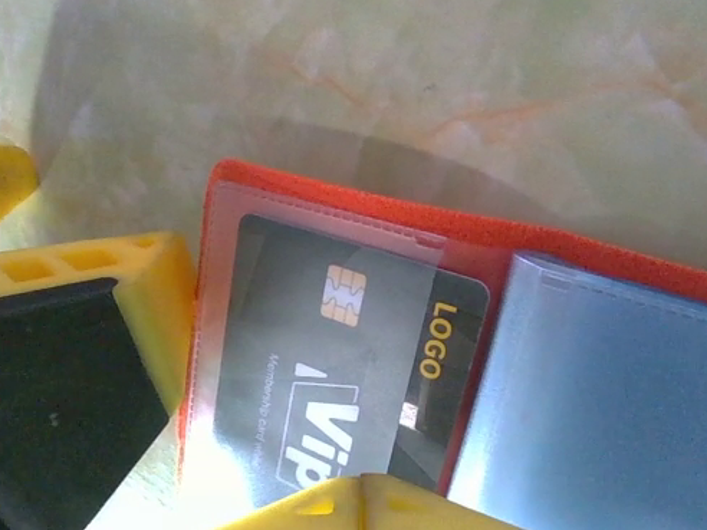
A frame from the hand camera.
Operator: How far is the card @ (x=305, y=355) located from the open wallet @ (x=361, y=213)?
[A] 12 millimetres
[B] 18 millimetres
[C] 7 millimetres
[D] 29 millimetres
Robot: D
Operator: please estimate depth for the card @ (x=305, y=355)
[A] 70 millimetres
[B] 106 millimetres
[C] 159 millimetres
[D] 239 millimetres
Robot: B
Operator: Compute the norm of the vector from the surface at (x=594, y=427) to the surface at (x=217, y=250).
[A] 161 millimetres
[B] 342 millimetres
[C] 36 millimetres
[D] 76 millimetres
Robot: D
